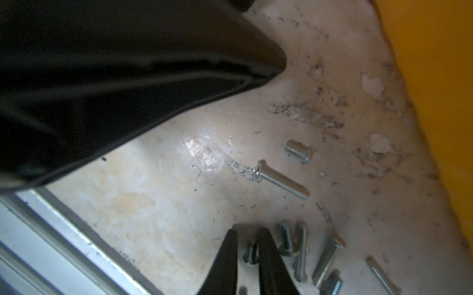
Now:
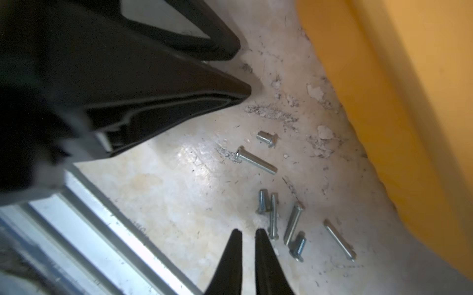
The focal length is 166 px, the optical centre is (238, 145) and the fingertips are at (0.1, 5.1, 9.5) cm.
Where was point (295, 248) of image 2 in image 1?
[327, 291]
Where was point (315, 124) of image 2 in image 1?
[368, 132]
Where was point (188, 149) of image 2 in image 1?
[189, 162]
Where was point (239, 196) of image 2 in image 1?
[256, 225]
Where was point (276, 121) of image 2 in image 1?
[312, 127]
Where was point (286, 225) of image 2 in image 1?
[316, 261]
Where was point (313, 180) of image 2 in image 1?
[357, 207]
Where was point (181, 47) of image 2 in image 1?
out of view
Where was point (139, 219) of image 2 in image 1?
[126, 248]
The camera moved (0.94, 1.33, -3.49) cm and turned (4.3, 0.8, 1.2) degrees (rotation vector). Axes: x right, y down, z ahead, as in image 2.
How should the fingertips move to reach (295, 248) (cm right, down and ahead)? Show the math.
Match in image 1: (327, 291)
Lens distortion: small
Corrected for the turn = (327, 291) rotated by (-4.3, -0.8, -1.2) degrees = (334, 311)
Disparity in y = 311 - 248 = 63 px
Pixels from centre = 311 - 145 = 166 px
Depth = (focal length · move down - pixels from centre · move ahead) / disparity = (166 · 1.33 - 166 · (-3.49)) / 63 = (220.78 - (-579.34)) / 63 = 800.12 / 63 = 12.7 cm
Right of the camera ≈ 4.3 cm
Down from the camera ≈ 7.4 cm
From the fingertips = (right, down, depth) - fingertips = (4.3, 7.4, 12.7) - (0.1, 5.1, 9.5) = (4.2, 2.3, 3.2) cm
Between the fingers? no
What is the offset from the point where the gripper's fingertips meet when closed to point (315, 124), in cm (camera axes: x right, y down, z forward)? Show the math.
Match in image 1: (368, 132)
Lens distortion: small
Corrected for the turn = (368, 132) rotated by (-4.3, -0.8, -1.2) degrees = (364, 142)
Disparity in x = 364 - 315 = 49 px
Pixels from centre = 364 - 238 = 126 px
Depth = (focal length · move right - pixels from centre · move ahead) / disparity = (166 · 0.94 - 126 · (-3.49)) / 49 = (156.04 - (-439.74)) / 49 = 595.78 / 49 = 12.2 cm
Right of the camera = (x - centre x) · depth / focal length = (315 - 238) · 12.2 / 166 = 5.7 cm
Down from the camera = (y - centre y) · depth / focal length = (124 - 145) · 12.2 / 166 = -1.5 cm
From the fingertips = (right, down, depth) - fingertips = (5.7, -1.5, 12.2) - (0.1, 5.1, 9.5) = (5.6, -6.6, 2.7) cm
Between the fingers? no
